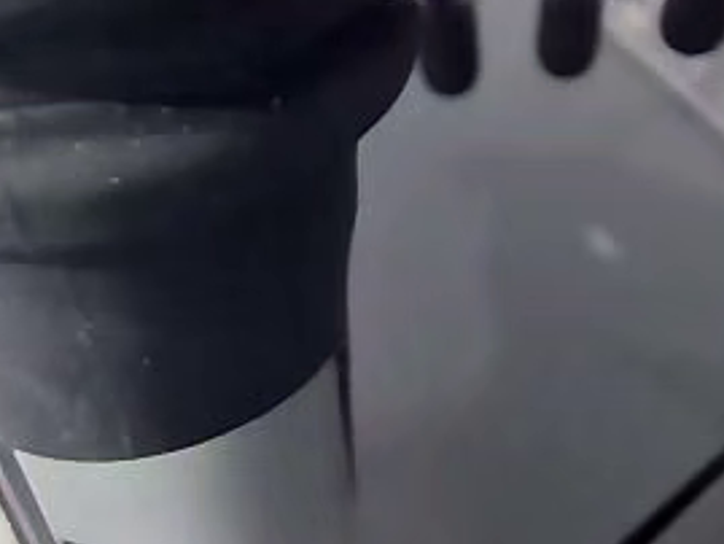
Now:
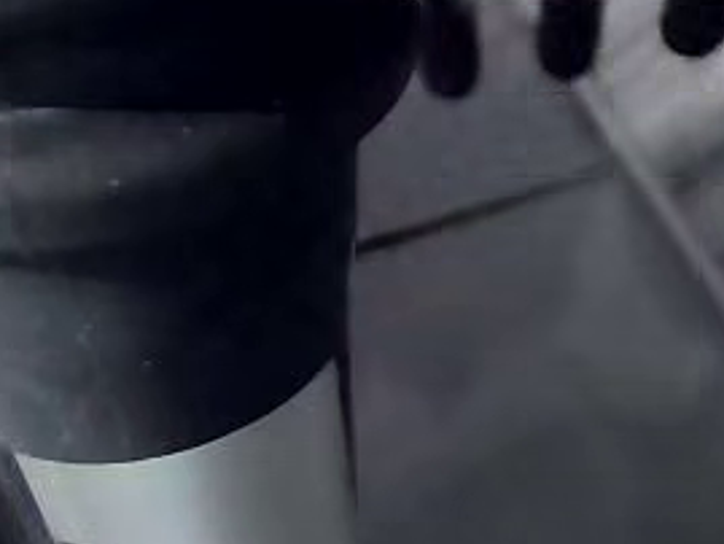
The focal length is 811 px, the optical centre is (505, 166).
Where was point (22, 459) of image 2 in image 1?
on the gripper
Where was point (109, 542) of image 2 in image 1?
on the gripper
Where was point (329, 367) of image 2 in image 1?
on the gripper
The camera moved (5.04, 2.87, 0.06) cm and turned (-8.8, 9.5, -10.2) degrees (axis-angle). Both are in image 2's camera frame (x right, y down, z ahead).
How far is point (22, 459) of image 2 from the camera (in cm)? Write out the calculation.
Same point in image 1: it moves with the camera, so can't triangulate
Estimated depth ~ 6.5 cm
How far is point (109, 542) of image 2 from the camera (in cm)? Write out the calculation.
Same point in image 1: it moves with the camera, so can't triangulate
Estimated depth ~ 6.8 cm
